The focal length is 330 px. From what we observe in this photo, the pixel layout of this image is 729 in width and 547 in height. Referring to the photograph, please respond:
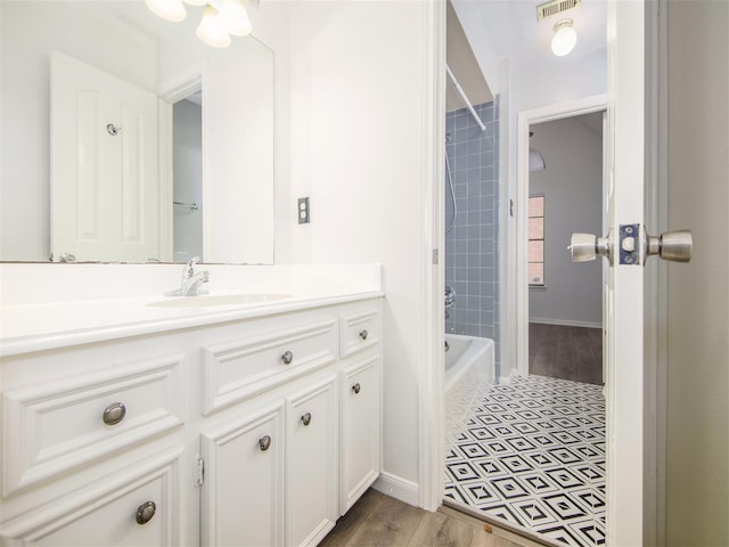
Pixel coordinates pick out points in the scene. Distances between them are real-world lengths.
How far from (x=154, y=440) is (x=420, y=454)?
39.0 inches

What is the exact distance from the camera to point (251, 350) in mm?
826

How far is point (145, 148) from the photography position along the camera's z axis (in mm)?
1157

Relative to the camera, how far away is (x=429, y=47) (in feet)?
4.14

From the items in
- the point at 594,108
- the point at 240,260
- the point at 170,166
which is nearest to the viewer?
the point at 170,166

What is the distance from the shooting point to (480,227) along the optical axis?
2656 millimetres

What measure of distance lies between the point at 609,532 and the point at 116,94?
1.66 m

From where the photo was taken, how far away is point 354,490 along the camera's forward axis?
3.92ft

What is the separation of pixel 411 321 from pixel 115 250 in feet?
3.46

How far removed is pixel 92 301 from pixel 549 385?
2.84 meters

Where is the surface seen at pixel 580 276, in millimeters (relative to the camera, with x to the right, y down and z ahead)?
(3102, 41, 4785)

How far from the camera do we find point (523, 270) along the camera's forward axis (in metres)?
2.74

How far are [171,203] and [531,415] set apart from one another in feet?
7.38

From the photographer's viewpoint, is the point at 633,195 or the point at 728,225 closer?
the point at 633,195

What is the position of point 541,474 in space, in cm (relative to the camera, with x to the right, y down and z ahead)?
(79, 90, 148)

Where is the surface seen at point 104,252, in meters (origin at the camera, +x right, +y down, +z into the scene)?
(-0.81, -0.07, 1.04)

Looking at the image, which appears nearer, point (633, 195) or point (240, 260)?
point (633, 195)

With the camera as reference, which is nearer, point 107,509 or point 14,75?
point 107,509

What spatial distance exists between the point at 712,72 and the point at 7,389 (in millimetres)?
1242

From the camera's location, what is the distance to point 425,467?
4.23ft

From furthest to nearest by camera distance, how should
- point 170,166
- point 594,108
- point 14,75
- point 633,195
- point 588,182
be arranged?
point 588,182 → point 594,108 → point 170,166 → point 14,75 → point 633,195

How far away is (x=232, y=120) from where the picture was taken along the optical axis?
1.48 meters

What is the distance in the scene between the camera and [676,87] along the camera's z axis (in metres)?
0.69
